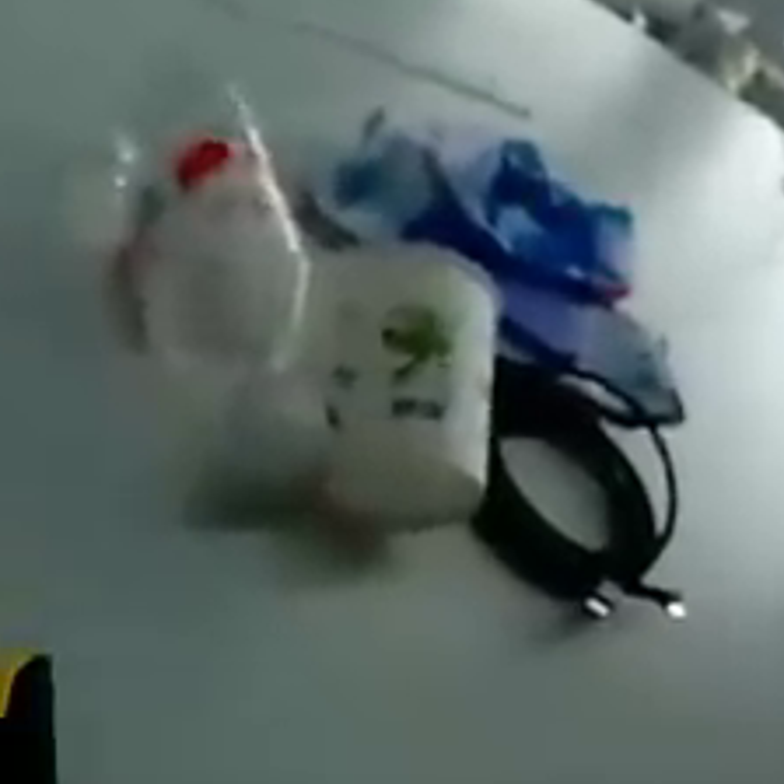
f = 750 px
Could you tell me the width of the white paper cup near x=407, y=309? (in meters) Width-wise, the white paper cup near x=407, y=309 comes in at 0.053 m.
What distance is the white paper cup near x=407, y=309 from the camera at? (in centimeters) The white paper cup near x=407, y=309 is at a depth of 24.2 cm.
